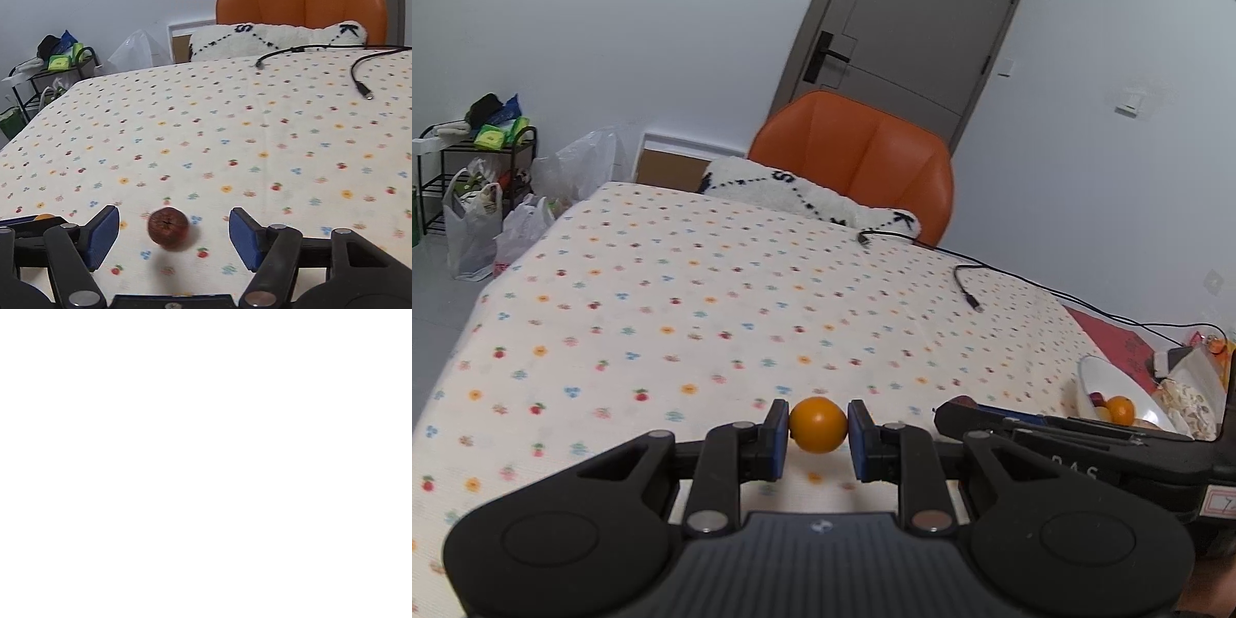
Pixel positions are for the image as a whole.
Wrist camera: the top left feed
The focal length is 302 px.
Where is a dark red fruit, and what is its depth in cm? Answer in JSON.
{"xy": [168, 227], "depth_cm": 17.8}
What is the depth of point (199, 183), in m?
0.229
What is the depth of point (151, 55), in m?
1.502
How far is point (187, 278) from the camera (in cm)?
16.4
